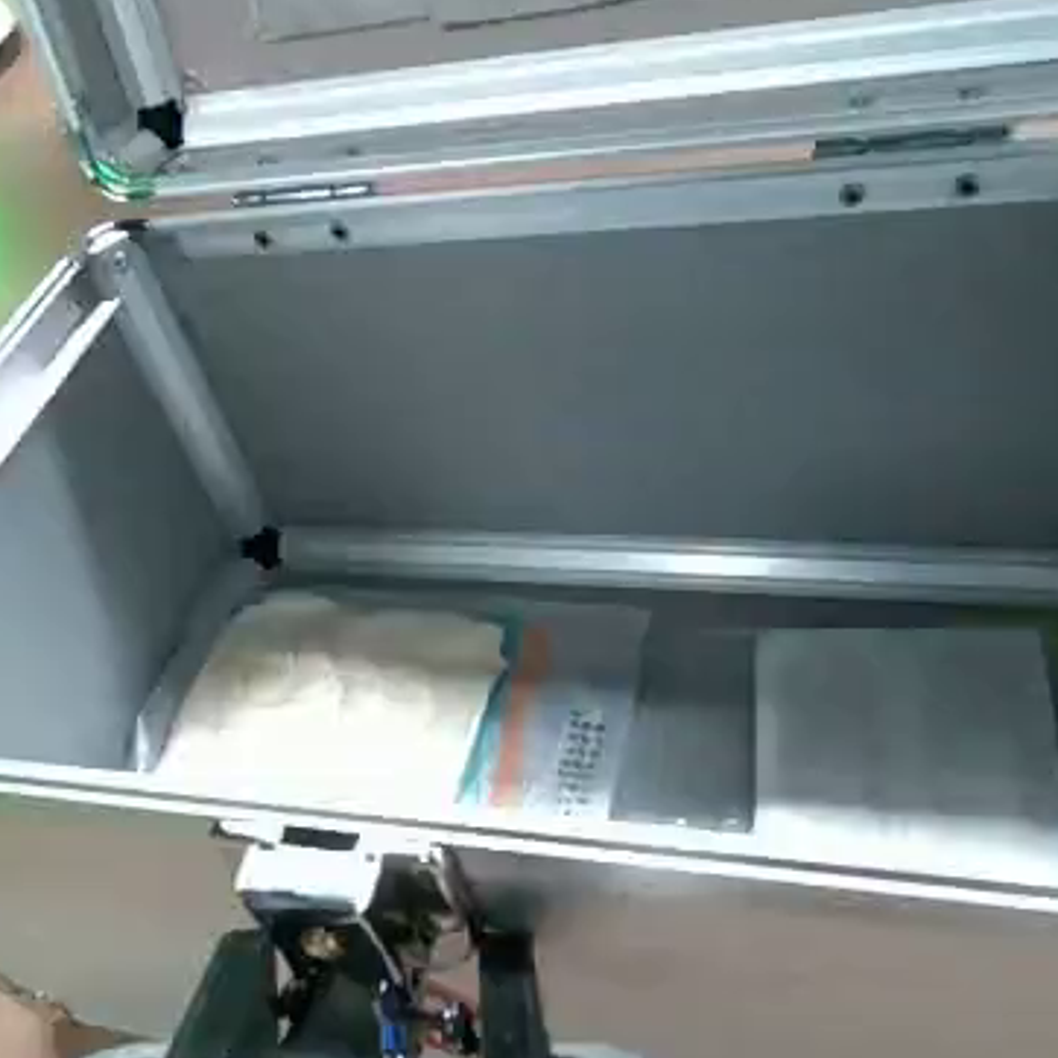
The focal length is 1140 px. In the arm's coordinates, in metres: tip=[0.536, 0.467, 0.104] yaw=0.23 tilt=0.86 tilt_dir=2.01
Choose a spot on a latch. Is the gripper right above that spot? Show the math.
Latch: at (352, 887)
Spot straight below the gripper: (383, 982)
Gap right in the picture ≈ 0.004 m
Gap up in the picture ≈ 0.002 m
Picture right, in the arm's axes = (cos(yaw), sin(yaw)) = (cos(0.23), sin(0.23)) = (0.974, 0.228)
Picture up, in the arm's axes = (-sin(yaw), cos(yaw)) = (-0.228, 0.974)
Move = gap right × picture right + gap up × picture up = 0.004 × (0.974, 0.228) + 0.002 × (-0.228, 0.974) = (0.003, 0.003) m
New position = tip + move = (0.536, 0.467) + (0.003, 0.003) = (0.539, 0.470) m
Distance to move = √(0.003² + 0.003²) = 0.004 m
Lined up (within 0.02 m)? 0.004 < 0.02, so yes
